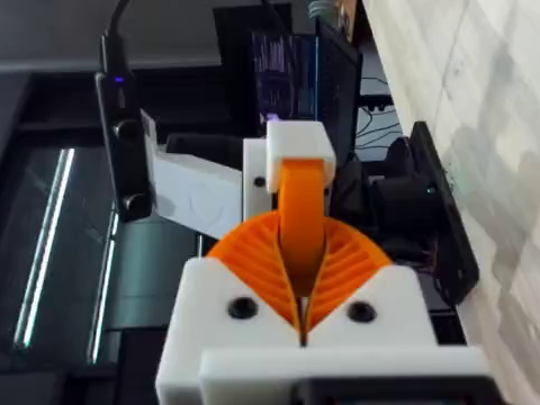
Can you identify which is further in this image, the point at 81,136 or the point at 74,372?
the point at 81,136

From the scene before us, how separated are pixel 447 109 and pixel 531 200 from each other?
16.0 centimetres

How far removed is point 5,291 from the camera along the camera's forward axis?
2679mm

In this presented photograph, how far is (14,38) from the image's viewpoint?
337.4cm

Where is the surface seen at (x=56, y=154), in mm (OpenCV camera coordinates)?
(-1642, -371, 3265)

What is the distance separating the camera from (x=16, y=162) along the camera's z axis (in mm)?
3198

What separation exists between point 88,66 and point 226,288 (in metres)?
3.925

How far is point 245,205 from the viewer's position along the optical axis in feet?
0.917

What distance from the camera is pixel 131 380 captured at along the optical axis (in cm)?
176.1

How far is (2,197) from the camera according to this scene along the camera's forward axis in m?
3.013

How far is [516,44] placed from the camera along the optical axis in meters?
0.274

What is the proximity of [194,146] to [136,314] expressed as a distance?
2.603m

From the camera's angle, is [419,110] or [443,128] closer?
[443,128]

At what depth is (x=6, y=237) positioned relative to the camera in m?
2.875

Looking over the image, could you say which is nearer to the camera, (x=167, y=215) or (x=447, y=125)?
(x=167, y=215)

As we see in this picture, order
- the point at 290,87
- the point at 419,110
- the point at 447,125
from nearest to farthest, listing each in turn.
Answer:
the point at 447,125, the point at 419,110, the point at 290,87

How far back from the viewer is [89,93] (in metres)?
3.475

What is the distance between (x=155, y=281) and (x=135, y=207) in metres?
2.619

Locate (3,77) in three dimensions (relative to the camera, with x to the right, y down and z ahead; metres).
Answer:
(-2.196, -1.041, 3.507)

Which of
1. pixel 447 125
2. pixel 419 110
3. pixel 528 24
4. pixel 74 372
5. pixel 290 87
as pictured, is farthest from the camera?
pixel 74 372

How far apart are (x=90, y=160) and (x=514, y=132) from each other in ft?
11.187

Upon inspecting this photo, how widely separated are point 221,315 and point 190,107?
342.0cm

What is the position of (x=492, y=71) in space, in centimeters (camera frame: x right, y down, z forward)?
(17.2, -10.2, 30.9)
